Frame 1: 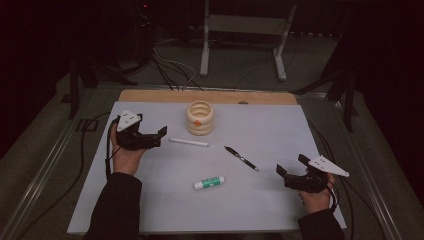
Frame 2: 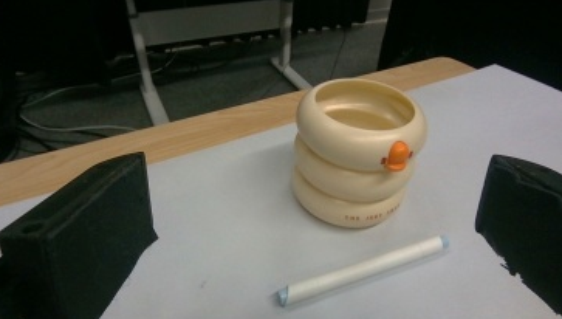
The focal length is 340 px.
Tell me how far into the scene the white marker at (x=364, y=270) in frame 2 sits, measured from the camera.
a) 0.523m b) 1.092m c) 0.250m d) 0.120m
c
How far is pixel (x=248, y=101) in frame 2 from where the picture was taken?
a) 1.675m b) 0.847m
a
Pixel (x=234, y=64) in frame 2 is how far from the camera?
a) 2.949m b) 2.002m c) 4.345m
b
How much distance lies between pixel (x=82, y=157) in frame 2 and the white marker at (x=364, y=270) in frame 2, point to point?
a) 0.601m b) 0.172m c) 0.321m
c
